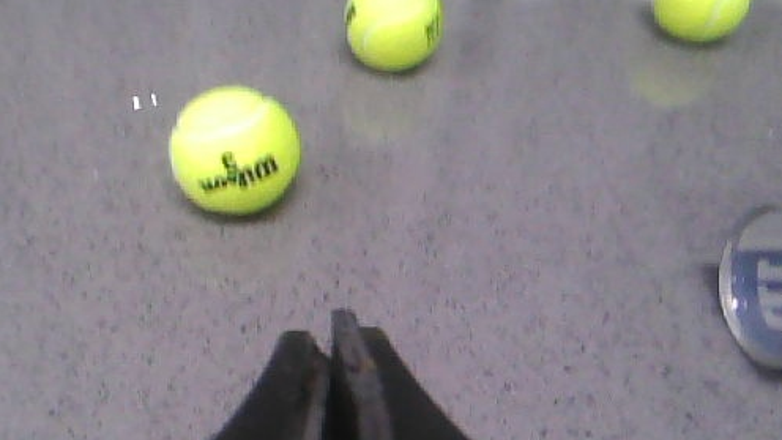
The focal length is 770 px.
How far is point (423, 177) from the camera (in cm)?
45.7
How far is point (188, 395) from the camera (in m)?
0.34
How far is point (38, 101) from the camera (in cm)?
49.2
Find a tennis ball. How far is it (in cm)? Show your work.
Pixel: (234, 141)
Endpoints: (169, 150), (300, 150)
Size in the image = 300 − 169 = 131 px
True size ≈ 6.7 cm
Depth = focal length × true size ÷ size in the image = 770 × 6.7 ÷ 131 = 39.4 cm
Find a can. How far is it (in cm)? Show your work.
Pixel: (776, 256)
Endpoints: (774, 204), (774, 366)
Size in the image = 366 − 204 = 162 px
True size ≈ 7.5 cm
Depth = focal length × true size ÷ size in the image = 770 × 7.5 ÷ 162 = 35.6 cm
